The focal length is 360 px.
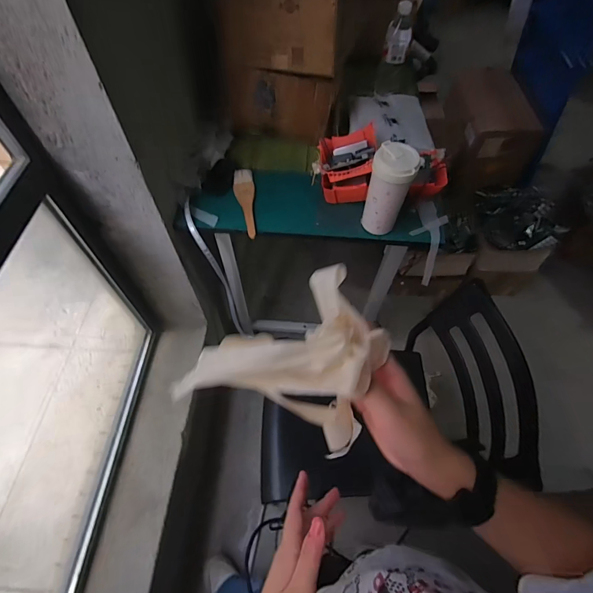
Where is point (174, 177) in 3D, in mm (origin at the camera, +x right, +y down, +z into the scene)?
(-264, -256, 768)

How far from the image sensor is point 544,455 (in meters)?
1.188

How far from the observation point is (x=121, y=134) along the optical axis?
22.39 inches

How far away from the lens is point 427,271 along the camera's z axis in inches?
31.53

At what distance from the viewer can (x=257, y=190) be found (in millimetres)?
849

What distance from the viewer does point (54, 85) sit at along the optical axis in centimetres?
51.0

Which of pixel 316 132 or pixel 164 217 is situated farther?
pixel 316 132

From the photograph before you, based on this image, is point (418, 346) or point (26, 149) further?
point (418, 346)

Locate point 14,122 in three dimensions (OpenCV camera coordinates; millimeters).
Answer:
(-428, -264, 542)

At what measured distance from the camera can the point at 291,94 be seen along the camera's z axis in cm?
80.5

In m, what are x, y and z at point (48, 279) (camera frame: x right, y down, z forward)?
(-0.449, -0.031, 0.647)

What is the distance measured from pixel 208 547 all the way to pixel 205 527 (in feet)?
0.200

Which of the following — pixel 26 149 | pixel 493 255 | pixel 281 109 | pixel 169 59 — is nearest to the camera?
pixel 26 149

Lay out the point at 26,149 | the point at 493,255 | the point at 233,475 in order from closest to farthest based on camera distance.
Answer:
1. the point at 26,149
2. the point at 233,475
3. the point at 493,255

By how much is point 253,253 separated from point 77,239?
0.919 meters

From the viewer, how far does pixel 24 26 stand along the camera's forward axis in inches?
17.65

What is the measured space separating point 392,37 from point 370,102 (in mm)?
162

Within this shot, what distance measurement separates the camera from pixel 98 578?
2.599 ft

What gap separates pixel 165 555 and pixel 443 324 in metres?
0.842

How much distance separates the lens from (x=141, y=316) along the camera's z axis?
0.993m

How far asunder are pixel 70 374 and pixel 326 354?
28.52 inches

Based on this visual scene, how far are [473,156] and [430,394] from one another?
967 millimetres

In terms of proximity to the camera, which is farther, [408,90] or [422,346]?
[422,346]
